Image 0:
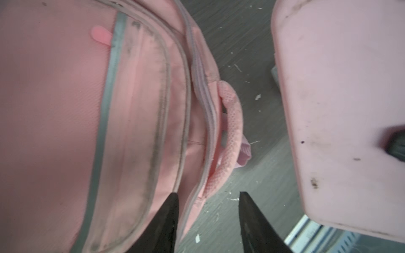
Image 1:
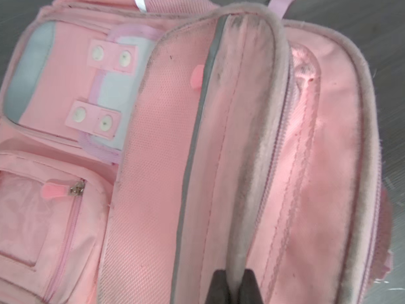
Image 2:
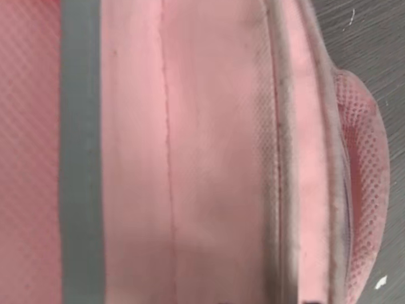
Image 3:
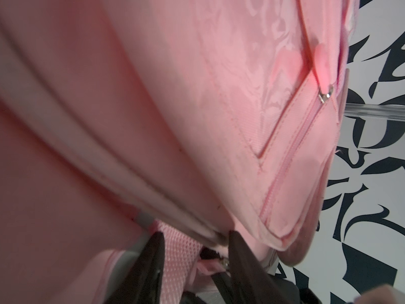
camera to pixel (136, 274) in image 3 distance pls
About 6.4 centimeters.

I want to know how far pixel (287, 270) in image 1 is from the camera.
About 10.1 centimeters.

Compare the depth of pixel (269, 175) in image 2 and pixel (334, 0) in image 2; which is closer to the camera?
Pixel (269, 175) in image 2.

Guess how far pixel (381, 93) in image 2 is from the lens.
About 27.7 centimeters.

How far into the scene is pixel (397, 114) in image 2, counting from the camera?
About 28.3 centimeters.

